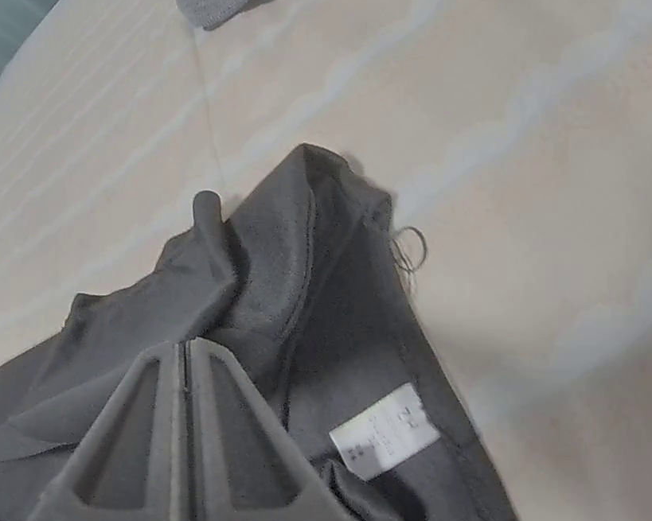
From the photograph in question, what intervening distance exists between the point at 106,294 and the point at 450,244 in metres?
0.201

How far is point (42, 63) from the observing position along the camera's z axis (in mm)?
626

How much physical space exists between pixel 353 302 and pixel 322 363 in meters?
0.025

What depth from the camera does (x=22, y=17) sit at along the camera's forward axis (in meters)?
1.101

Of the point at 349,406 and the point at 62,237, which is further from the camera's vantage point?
the point at 62,237

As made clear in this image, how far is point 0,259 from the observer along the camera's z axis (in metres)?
0.365

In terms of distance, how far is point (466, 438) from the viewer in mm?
133

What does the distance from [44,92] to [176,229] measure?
523 millimetres

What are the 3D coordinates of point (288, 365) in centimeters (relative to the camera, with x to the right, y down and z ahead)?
(-1.3, 4.0, 16.3)

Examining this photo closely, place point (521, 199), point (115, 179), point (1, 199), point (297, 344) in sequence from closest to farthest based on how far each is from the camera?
point (521, 199), point (297, 344), point (115, 179), point (1, 199)

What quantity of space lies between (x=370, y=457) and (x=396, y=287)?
5.8 centimetres

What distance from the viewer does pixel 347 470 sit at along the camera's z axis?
144mm

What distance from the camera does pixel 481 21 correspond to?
0.166m

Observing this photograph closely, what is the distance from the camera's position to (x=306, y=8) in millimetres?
229

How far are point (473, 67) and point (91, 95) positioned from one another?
40.3cm

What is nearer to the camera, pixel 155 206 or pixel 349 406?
pixel 349 406

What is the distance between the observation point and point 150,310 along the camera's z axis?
0.664ft

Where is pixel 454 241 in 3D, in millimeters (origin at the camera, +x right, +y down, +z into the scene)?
(46, -5, 154)

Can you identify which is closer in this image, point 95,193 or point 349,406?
point 349,406

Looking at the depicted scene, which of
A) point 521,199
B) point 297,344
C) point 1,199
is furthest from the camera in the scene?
point 1,199

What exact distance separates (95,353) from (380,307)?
0.165 metres

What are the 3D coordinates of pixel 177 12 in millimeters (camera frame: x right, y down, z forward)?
(-132, -237, 328)

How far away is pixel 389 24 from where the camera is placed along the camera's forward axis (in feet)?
0.631
